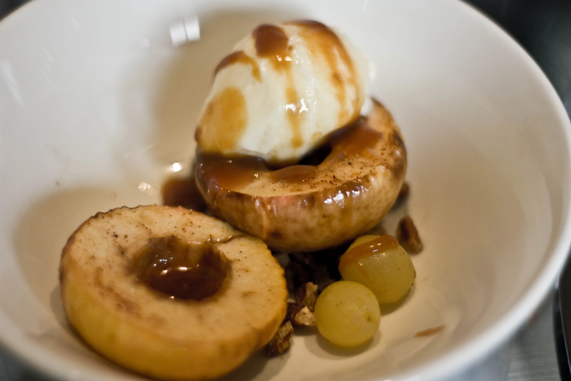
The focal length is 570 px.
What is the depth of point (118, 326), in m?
0.14
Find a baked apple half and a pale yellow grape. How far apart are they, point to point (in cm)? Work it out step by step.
Baked apple half: pixel (312, 187), depth ≈ 17.9 cm
Pale yellow grape: pixel (382, 272), depth ≈ 17.3 cm
Gap in the image plane ≈ 3.3 cm
Depth gap = 17.9 − 17.3 = 0.6 cm
Total distance = √(gap in the image plane² + depth gap²) = √(3.3² + 0.6²) = 3.4 cm
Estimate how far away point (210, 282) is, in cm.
16.8
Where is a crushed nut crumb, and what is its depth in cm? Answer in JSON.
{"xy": [409, 235], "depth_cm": 19.7}
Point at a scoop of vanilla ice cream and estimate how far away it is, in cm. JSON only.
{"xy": [283, 92], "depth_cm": 18.1}
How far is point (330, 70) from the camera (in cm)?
18.5
